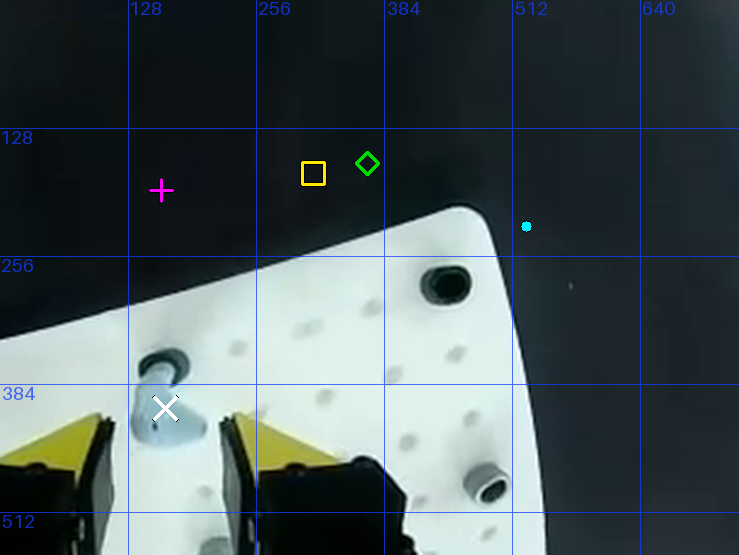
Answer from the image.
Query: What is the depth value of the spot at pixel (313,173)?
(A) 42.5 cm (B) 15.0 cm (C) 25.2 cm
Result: (B) 15.0 cm
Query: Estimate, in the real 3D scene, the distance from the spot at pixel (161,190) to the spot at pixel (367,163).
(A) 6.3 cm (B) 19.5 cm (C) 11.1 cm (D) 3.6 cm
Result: (A) 6.3 cm
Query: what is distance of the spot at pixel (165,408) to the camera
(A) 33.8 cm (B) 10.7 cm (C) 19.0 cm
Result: (B) 10.7 cm
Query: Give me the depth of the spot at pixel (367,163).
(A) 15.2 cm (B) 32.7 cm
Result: (A) 15.2 cm
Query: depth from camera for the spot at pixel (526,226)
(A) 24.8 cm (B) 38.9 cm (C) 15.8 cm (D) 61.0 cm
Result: (C) 15.8 cm
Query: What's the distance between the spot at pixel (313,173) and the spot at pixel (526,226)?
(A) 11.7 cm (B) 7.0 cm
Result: (B) 7.0 cm
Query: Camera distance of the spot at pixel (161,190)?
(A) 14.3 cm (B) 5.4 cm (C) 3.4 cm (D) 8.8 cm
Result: (A) 14.3 cm
